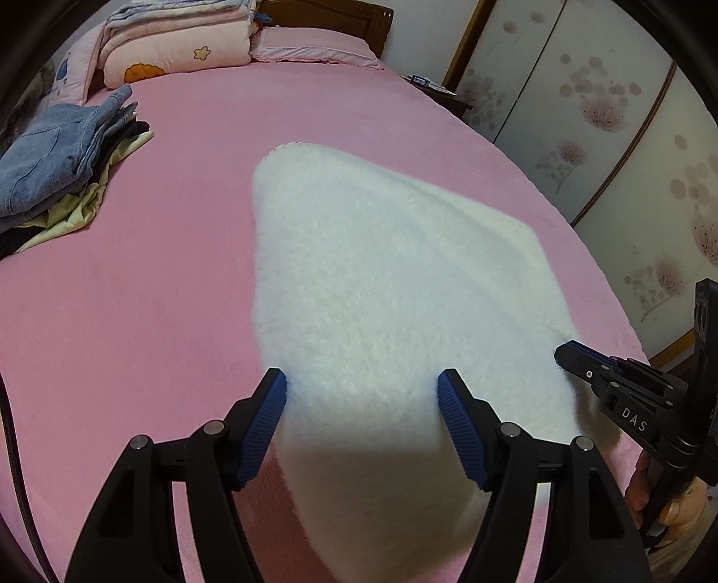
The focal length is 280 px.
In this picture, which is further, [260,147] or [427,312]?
[260,147]

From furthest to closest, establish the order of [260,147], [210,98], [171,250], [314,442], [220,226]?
1. [210,98]
2. [260,147]
3. [220,226]
4. [171,250]
5. [314,442]

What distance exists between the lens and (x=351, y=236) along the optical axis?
0.496 ft

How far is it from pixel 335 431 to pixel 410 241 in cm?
11.7

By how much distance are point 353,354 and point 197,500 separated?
0.085 m

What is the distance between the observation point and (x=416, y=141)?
1.469 feet

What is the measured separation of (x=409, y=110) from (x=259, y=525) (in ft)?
2.721

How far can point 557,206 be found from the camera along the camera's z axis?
1.002 m

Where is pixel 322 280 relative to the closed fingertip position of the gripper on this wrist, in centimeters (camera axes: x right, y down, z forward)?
(-1.7, -4.6, 0.1)

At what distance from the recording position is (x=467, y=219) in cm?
21.1

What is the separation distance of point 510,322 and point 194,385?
0.672 feet

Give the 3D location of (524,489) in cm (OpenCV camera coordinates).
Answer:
(4.0, 4.5, 4.6)

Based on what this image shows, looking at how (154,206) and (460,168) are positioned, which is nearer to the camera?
(154,206)

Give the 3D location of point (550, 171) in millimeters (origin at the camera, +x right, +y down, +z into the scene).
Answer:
(935, -643, 987)

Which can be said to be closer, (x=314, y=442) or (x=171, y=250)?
(x=314, y=442)

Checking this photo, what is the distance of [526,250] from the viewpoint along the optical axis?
22.9 cm

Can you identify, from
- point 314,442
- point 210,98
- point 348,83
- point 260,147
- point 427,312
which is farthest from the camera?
point 348,83

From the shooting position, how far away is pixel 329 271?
0.444 feet

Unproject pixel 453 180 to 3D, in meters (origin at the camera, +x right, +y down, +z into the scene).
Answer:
(0.146, -0.190, 0.377)

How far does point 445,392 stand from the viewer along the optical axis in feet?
0.342

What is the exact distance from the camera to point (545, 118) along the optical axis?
35.33 inches

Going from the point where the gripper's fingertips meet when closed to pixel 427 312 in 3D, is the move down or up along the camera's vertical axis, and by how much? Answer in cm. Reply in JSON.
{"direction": "up", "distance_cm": 3.0}

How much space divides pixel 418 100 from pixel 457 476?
1011 millimetres

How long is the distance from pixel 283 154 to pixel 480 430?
8.58 inches

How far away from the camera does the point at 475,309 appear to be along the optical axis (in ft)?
0.509

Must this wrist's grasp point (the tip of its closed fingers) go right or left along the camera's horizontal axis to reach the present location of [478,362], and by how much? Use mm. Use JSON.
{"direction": "right", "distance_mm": 63}

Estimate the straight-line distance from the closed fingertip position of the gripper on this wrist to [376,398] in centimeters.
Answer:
2.3
